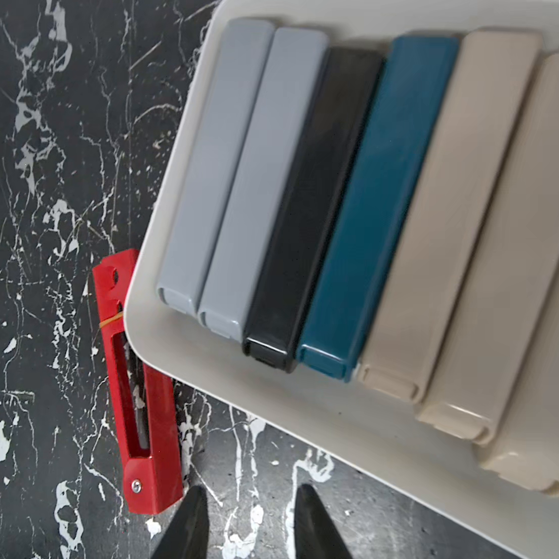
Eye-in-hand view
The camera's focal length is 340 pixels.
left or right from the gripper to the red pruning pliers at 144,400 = Left
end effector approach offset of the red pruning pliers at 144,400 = 10 centimeters
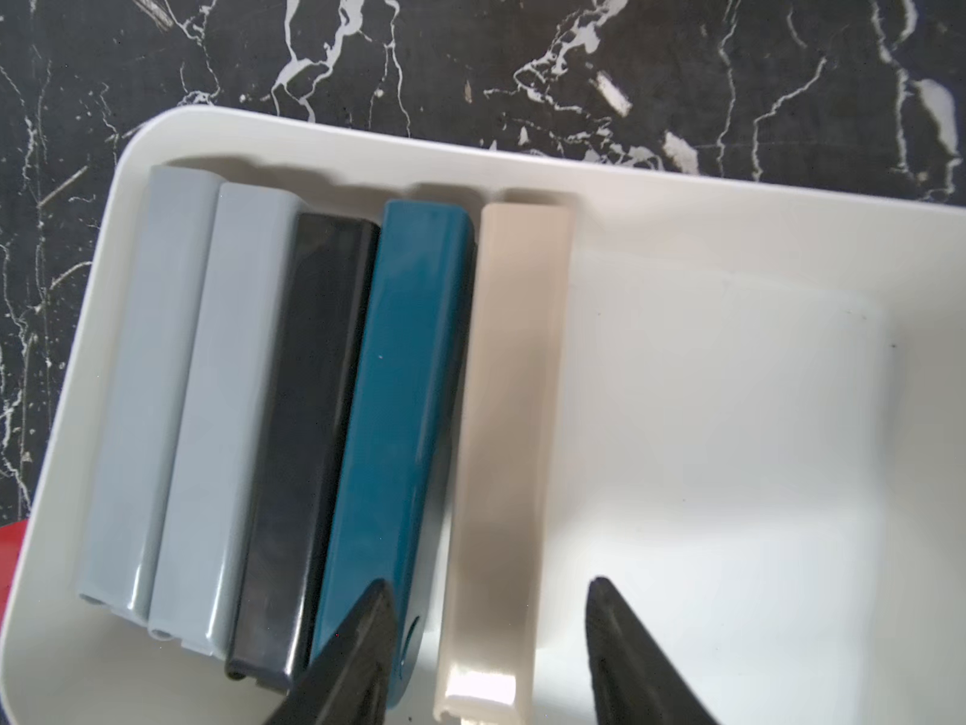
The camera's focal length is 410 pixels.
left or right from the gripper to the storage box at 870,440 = Right
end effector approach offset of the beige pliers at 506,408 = 3 centimeters
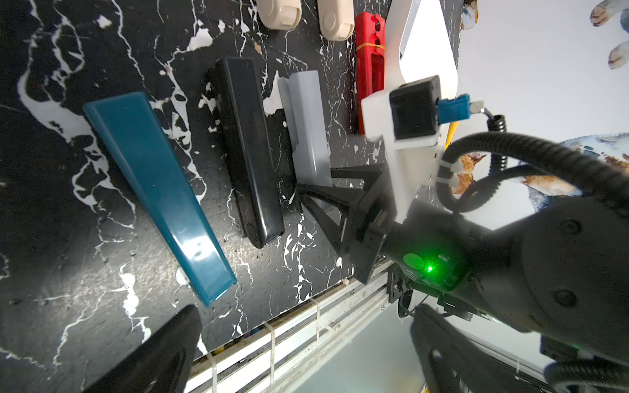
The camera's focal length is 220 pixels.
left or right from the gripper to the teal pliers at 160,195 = Left
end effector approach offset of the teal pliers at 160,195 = 5 centimeters
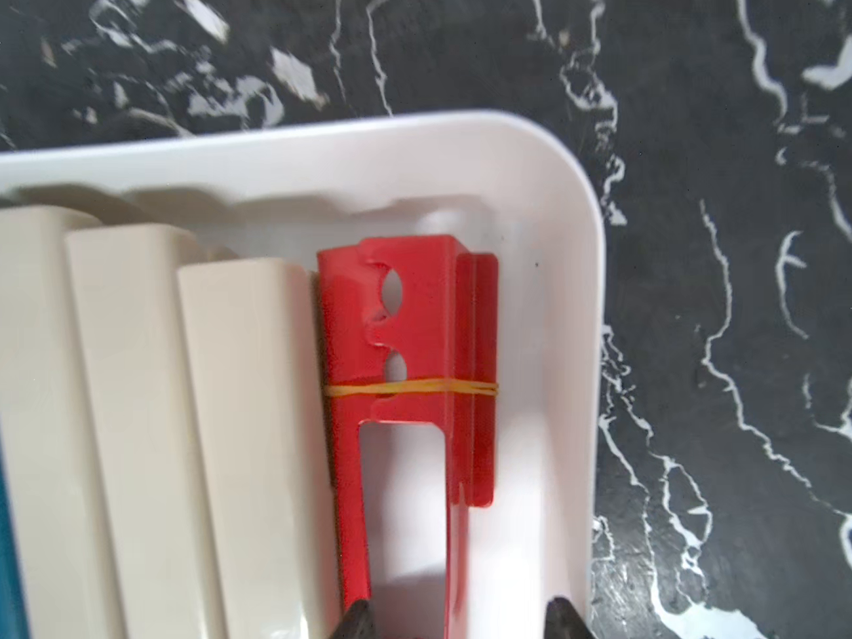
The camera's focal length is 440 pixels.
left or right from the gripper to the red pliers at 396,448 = Left
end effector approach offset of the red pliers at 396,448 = 5 centimeters
